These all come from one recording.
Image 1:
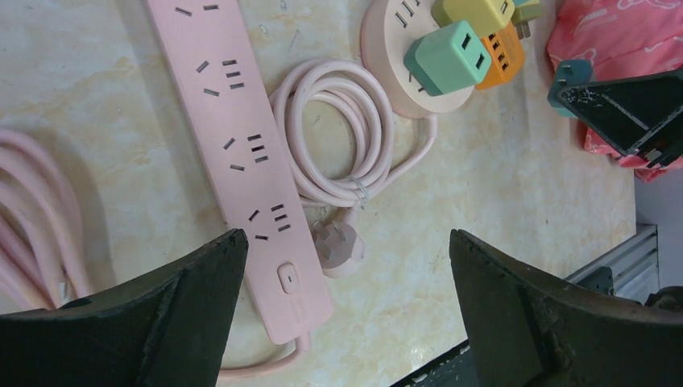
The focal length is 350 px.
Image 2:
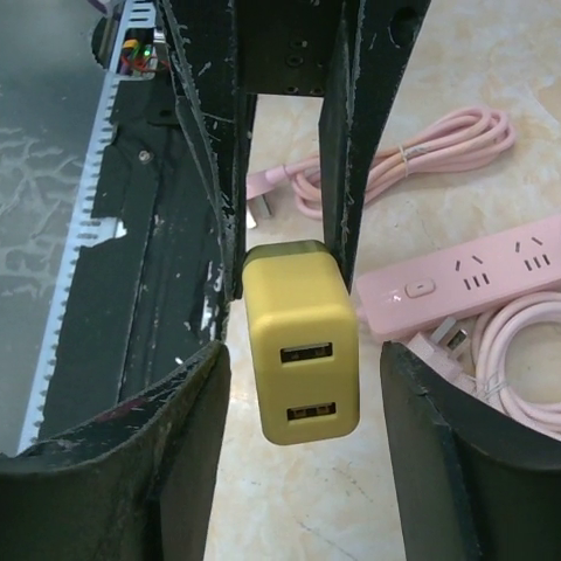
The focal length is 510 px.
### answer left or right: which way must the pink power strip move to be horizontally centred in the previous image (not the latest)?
Right.

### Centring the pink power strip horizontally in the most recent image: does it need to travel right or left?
Left.

